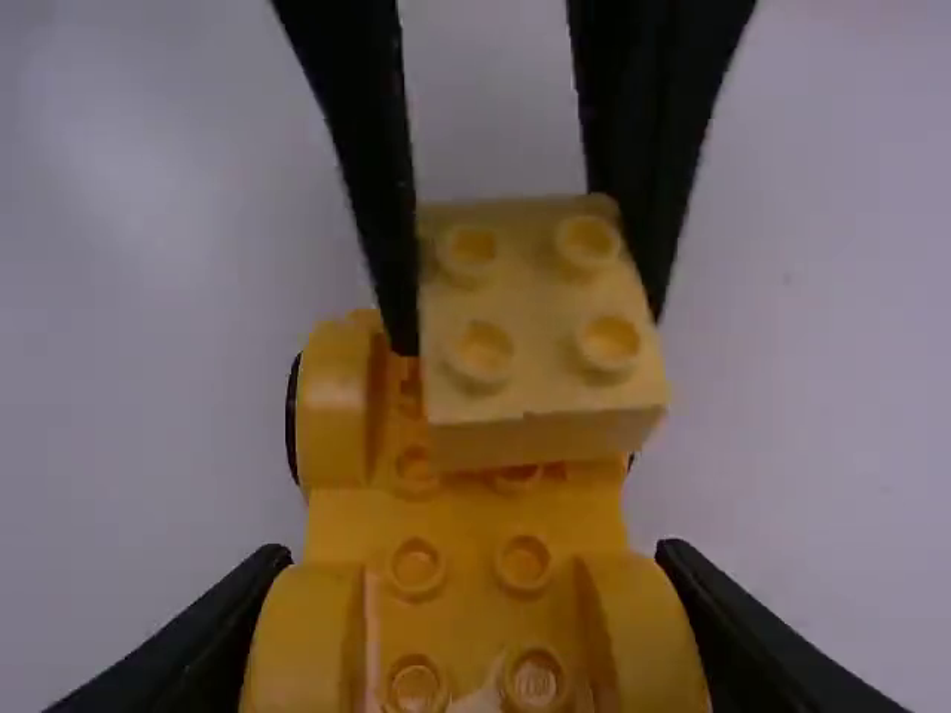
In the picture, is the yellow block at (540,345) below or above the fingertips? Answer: The yellow block at (540,345) appears above the fingertips in the picture.
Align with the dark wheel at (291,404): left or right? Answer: Left.
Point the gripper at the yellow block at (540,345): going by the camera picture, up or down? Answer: Up.
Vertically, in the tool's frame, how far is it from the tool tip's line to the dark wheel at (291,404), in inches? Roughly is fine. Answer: Up by 1 inch.
